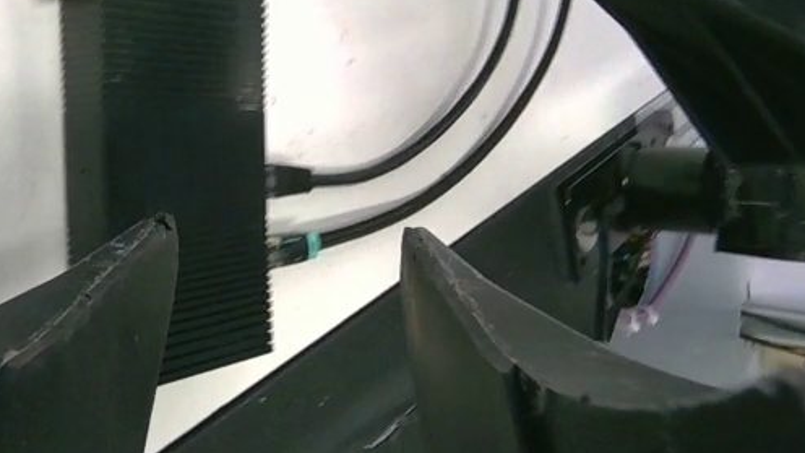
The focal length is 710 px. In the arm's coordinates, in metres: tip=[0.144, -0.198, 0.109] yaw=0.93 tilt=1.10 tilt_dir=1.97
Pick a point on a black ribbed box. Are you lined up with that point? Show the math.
Black ribbed box: at (163, 13)
Going straight down, the gripper lands at: (78, 206)
Error right in the picture ≈ 0.023 m
Error up in the picture ≈ 0.061 m
Picture right, in the arm's axes = (cos(yaw), sin(yaw)) = (cos(0.93), sin(0.93)) = (0.598, 0.802)
Picture up, in the arm's axes = (-sin(yaw), cos(yaw)) = (-0.802, 0.598)
Move = error right * picture right + error up * picture up = 0.023 * (0.598, 0.802) + 0.061 * (-0.802, 0.598) = (-0.035, 0.055) m
Goal = tip + move = (0.144, -0.198) + (-0.035, 0.055) = (0.109, -0.143) m
Distance to move = sqrt((-0.035)^2 + 0.055^2) = 0.065 m
Lined up (within 0.02 m)? 0.065 >= 0.02, so no
